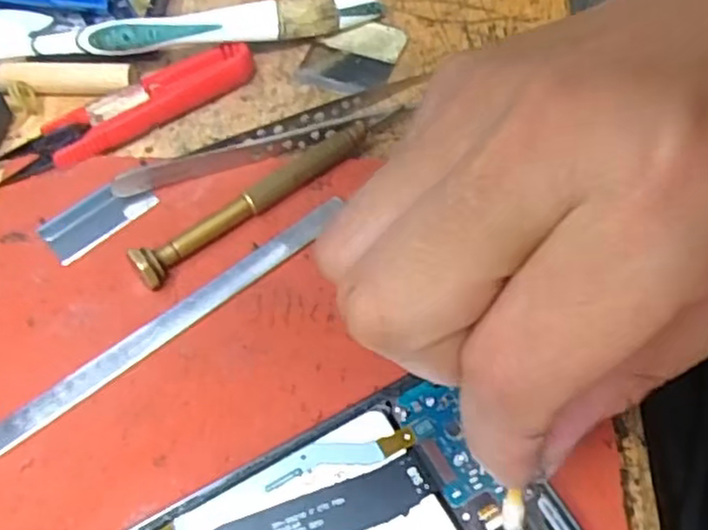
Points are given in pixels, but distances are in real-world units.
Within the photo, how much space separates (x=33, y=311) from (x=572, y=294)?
16.9cm

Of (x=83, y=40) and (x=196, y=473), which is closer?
(x=196, y=473)

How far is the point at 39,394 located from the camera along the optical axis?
20.2 cm

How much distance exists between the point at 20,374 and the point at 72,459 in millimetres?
33

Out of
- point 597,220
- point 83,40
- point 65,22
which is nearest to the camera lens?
point 597,220

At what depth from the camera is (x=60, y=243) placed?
0.753ft

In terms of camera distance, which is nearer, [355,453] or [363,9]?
[355,453]

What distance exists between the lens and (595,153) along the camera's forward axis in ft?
0.394

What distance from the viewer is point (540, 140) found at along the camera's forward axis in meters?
0.125

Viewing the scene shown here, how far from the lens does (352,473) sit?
0.182 metres

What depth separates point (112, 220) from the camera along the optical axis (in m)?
0.235

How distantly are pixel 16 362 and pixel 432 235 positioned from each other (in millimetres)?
145

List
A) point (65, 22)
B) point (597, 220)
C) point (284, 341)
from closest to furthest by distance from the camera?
1. point (597, 220)
2. point (284, 341)
3. point (65, 22)

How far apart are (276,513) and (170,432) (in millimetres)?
41

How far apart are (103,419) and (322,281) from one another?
0.076 meters

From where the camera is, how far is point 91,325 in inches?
8.44

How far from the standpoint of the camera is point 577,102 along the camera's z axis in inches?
4.92

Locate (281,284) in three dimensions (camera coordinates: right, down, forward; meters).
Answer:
(-0.023, 0.006, 0.220)

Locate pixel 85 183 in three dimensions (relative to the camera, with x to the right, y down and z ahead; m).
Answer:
(-0.094, -0.029, 0.242)

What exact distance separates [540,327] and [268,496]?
9.4 cm

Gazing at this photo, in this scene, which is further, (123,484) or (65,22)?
(65,22)

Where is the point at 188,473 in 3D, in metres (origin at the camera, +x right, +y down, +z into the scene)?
(-0.046, 0.058, 0.190)

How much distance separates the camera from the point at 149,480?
189 millimetres
